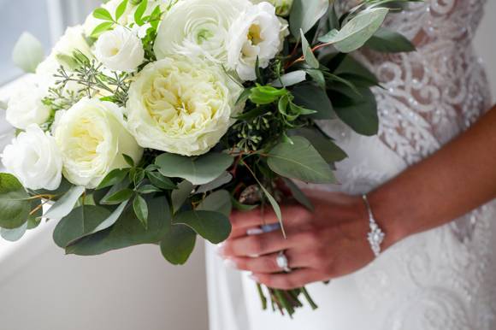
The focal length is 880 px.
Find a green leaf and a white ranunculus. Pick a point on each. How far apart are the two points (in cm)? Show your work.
Green leaf: pixel (127, 231), depth ≈ 71.3 cm
White ranunculus: pixel (181, 105), depth ≈ 70.1 cm
Offset in the image plane ≈ 11.1 cm
Depth offset = 71.3 - 70.1 = 1.2 cm
Total distance = √(offset in the image plane² + depth offset²) = √(11.1² + 1.2²) = 11.2 cm
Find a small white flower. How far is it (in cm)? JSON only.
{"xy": [94, 141], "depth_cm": 69.8}
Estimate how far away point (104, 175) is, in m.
0.691
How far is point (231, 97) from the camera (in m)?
0.692
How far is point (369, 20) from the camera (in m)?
0.676
